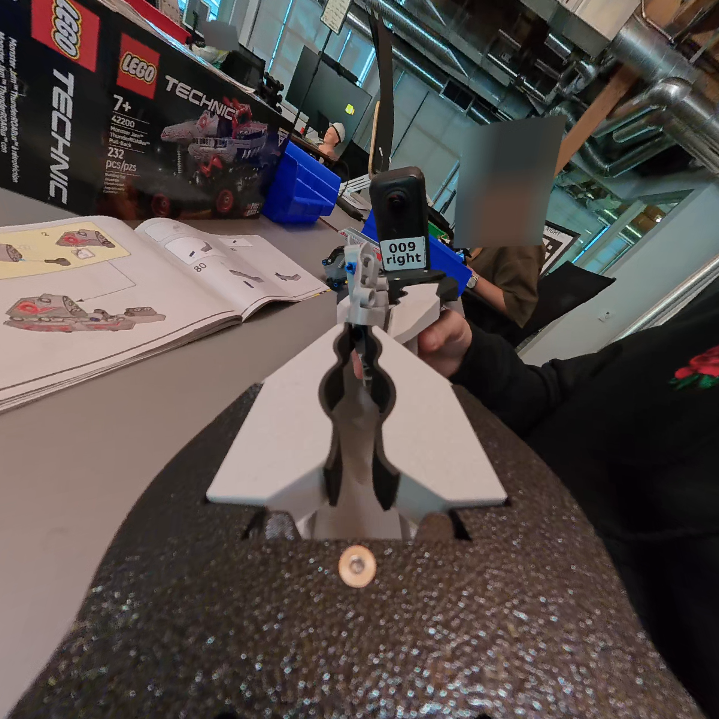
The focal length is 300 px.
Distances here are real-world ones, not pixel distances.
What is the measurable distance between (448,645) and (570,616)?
1.9 cm

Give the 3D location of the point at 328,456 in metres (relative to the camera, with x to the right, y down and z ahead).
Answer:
(-0.008, 0.023, 0.073)

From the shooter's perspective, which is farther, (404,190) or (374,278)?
(404,190)

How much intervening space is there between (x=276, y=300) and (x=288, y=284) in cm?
7.9

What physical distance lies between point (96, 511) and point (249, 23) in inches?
288.81

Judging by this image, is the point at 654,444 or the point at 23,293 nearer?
the point at 23,293

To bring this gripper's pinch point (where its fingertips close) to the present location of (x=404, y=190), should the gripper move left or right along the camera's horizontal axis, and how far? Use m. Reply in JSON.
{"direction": "right", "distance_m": 0.037}

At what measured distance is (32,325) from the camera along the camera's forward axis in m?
0.158

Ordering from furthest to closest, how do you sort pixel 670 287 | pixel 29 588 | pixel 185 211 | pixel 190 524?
pixel 670 287, pixel 185 211, pixel 29 588, pixel 190 524

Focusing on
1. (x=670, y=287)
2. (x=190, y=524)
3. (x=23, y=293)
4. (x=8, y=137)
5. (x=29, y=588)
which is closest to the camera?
(x=190, y=524)

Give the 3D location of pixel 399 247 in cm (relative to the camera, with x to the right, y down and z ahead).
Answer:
(3.7, -10.2, 27.4)

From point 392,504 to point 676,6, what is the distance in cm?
475.0

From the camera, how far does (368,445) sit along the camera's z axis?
232mm

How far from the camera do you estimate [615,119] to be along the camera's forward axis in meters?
2.933

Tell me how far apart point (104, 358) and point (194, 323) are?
5.8 cm

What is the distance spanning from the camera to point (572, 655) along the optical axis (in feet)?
0.135

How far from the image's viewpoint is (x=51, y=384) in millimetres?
142

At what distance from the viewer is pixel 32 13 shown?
179 mm

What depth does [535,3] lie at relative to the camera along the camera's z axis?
99.76 inches

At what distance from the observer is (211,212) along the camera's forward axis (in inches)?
14.77

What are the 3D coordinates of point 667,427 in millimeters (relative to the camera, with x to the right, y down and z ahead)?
(241, 53, 237)

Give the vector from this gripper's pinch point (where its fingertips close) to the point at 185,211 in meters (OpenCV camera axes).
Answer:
(-0.195, -0.152, 0.184)

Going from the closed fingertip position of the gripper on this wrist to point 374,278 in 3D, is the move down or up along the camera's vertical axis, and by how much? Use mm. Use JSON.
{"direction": "up", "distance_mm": 24}

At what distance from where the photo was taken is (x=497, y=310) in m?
1.089

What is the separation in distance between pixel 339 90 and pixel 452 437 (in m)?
5.924

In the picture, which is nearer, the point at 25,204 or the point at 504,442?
the point at 504,442

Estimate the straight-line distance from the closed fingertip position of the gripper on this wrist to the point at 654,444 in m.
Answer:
0.257
